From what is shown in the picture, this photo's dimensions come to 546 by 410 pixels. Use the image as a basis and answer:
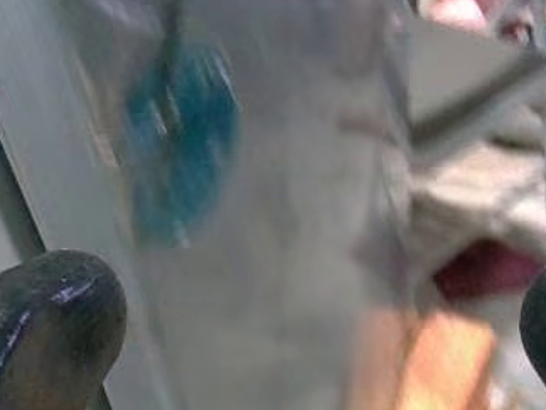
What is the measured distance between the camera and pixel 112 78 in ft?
0.740

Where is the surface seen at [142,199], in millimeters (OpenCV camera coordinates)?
(-47, -2, 247)

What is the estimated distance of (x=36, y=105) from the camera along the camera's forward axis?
0.689ft

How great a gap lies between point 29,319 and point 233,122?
23.5 cm

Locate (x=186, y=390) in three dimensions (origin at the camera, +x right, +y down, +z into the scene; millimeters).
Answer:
(-38, 81, 295)

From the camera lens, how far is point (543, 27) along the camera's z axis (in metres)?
1.085

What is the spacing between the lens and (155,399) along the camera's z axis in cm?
28.1

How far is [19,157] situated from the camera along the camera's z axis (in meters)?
0.220

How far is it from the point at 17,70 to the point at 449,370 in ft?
2.410

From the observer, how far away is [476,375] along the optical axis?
82.8 centimetres

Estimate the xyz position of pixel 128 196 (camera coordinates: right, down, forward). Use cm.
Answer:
(-5.0, -0.3, 24.0)

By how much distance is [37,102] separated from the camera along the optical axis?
0.687ft

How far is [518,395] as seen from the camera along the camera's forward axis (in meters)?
1.017

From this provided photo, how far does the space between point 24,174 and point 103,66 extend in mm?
43

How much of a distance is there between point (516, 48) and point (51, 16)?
100.2 centimetres

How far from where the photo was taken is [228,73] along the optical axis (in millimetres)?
295
